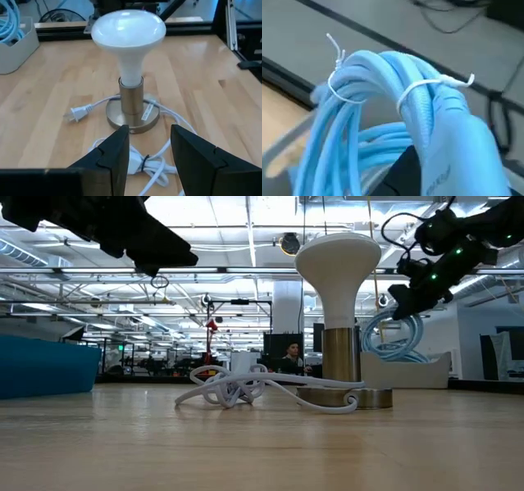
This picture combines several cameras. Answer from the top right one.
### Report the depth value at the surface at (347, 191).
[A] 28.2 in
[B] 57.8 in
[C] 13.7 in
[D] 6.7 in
[D] 6.7 in

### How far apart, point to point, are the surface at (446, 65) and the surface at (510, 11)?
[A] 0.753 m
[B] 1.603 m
[A] 0.753 m

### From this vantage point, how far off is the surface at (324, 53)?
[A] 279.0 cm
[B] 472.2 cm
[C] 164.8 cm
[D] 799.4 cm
[C] 164.8 cm

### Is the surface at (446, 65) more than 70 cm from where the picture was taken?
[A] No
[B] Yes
[B] Yes

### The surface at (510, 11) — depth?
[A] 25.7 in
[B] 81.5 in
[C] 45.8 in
[B] 81.5 in

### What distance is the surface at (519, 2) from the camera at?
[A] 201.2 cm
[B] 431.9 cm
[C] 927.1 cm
[A] 201.2 cm

